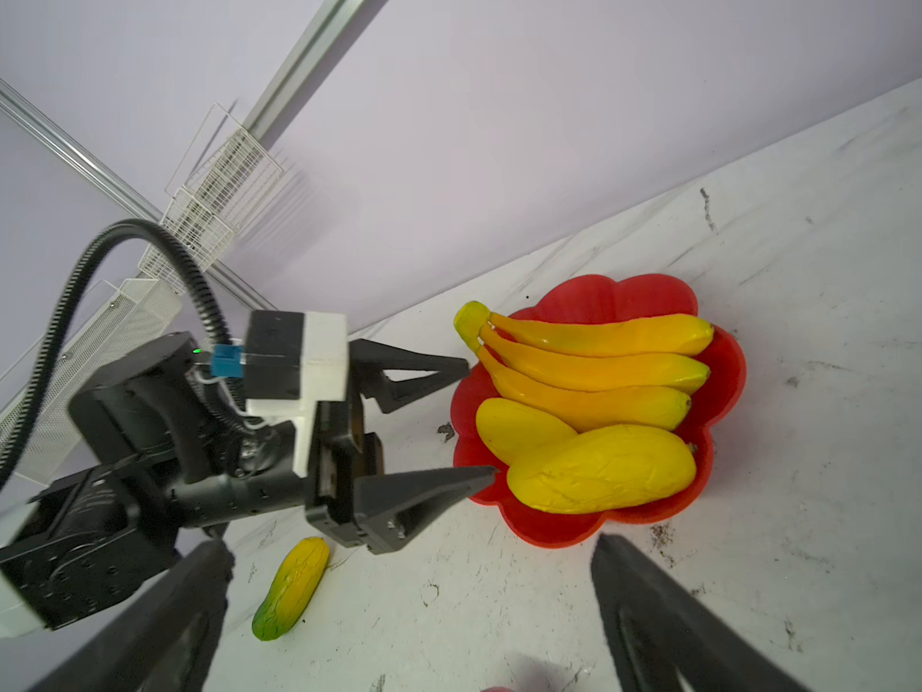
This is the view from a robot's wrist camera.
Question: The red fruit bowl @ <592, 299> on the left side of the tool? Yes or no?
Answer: no

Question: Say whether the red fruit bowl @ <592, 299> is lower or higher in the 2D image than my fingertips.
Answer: Higher.

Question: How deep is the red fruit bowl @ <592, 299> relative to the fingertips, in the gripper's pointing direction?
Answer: Approximately 31.0 centimeters.

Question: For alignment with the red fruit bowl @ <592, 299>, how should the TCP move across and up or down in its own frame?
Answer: Right by 19.6 centimeters, down by 6.2 centimeters.

